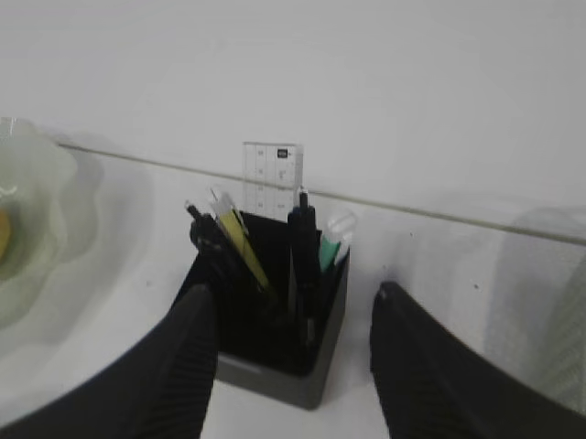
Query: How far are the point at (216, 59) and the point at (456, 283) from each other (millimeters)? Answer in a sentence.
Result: distance from the point at (216, 59) to the point at (456, 283) is roughly 327 millimeters
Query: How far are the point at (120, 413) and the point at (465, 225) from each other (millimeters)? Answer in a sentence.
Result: distance from the point at (120, 413) to the point at (465, 225) is roughly 316 millimeters
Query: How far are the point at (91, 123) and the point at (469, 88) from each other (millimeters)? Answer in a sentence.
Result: distance from the point at (91, 123) to the point at (469, 88) is roughly 362 millimeters
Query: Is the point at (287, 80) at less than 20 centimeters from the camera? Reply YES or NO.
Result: NO
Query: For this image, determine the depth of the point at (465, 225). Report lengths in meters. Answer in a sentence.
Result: The point at (465, 225) appears at a camera distance of 0.340 meters.
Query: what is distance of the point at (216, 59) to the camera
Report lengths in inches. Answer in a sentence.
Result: The distance between the lens and the point at (216, 59) is 18.8 inches.
